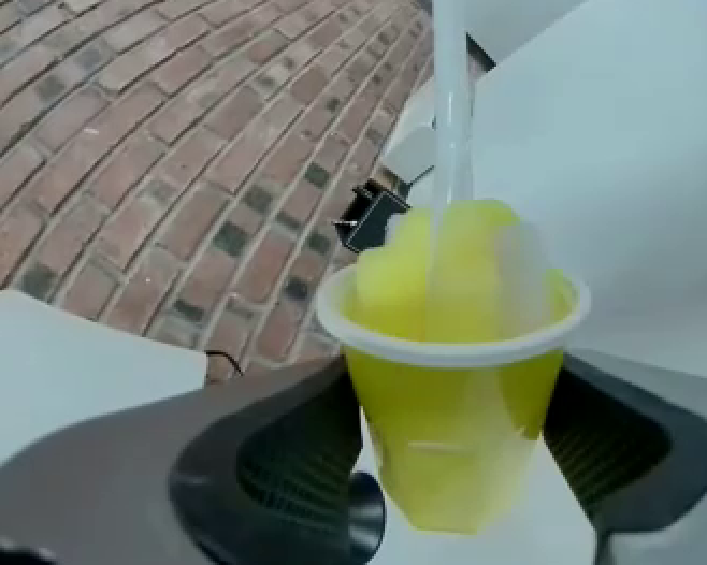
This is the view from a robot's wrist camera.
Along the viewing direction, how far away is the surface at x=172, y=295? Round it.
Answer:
roughly 0.42 meters
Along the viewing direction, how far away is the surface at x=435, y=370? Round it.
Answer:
roughly 0.07 meters
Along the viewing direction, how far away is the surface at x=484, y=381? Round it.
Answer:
roughly 0.07 meters
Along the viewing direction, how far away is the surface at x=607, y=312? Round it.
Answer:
roughly 0.19 meters
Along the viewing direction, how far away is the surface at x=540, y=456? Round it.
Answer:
roughly 0.20 meters
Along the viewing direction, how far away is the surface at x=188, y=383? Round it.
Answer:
roughly 0.23 meters
